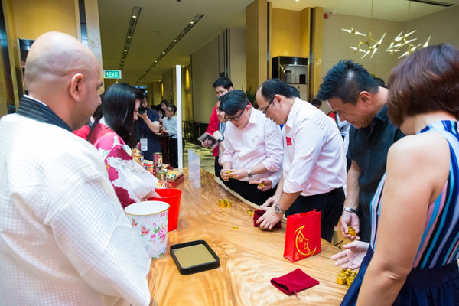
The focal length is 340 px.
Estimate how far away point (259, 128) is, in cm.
259.3
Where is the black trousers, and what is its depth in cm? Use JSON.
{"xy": [323, 206], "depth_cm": 210.2}
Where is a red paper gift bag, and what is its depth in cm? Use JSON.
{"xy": [302, 236], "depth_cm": 135.7}
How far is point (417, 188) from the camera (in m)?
0.856
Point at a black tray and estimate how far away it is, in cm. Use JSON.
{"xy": [193, 257], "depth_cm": 138.3}
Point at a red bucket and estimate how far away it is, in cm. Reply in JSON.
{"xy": [173, 203], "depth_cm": 159.9}
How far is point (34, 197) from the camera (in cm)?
81.1
